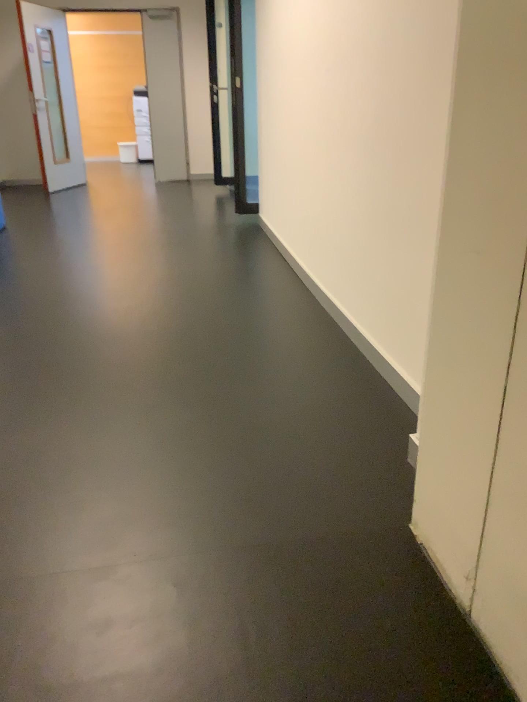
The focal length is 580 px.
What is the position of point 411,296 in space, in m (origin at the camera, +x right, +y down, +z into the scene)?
(0.48, -0.15, 1.86)

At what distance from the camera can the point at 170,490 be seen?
1.55m

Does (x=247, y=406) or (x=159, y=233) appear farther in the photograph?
(x=159, y=233)

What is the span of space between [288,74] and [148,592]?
9.96ft

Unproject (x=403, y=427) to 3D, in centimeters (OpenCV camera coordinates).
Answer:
(44, 26, 181)

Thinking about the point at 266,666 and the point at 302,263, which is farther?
the point at 302,263

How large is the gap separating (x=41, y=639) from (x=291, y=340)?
1.61 metres

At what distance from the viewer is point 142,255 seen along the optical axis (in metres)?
3.96

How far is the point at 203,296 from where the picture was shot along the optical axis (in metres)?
3.11

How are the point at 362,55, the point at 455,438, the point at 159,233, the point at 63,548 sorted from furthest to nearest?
the point at 159,233 → the point at 362,55 → the point at 63,548 → the point at 455,438

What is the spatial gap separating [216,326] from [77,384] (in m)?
0.75

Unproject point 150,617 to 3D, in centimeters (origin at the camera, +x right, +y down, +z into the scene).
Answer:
(-22, 55, 116)

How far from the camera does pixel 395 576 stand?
125 cm

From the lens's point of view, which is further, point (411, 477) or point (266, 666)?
point (411, 477)

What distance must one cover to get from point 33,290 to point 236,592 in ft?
8.21

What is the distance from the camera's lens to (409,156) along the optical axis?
5.82ft

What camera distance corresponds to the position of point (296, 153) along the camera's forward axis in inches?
130

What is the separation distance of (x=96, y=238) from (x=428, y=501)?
3.76 metres

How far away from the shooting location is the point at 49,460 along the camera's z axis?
5.55 ft

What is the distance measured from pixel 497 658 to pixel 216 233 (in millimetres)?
3868

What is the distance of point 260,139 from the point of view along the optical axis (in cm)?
438

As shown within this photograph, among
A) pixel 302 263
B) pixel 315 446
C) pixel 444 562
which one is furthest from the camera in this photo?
pixel 302 263

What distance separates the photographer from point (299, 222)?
3.32m
